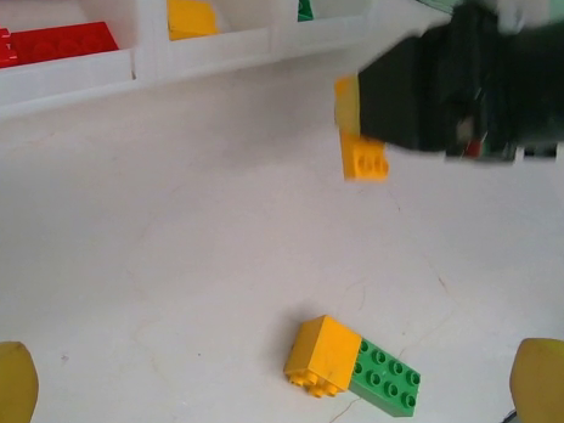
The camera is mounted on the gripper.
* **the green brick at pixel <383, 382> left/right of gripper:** Right.
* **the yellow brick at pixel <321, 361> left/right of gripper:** Right.
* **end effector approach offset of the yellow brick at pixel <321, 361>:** 15.5 cm.
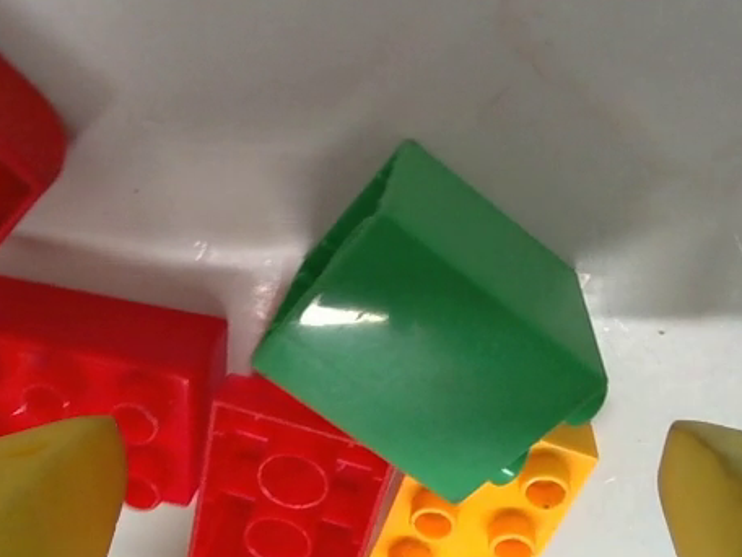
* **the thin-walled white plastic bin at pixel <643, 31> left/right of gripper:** Right.
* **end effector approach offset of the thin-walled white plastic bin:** 2.9 cm.
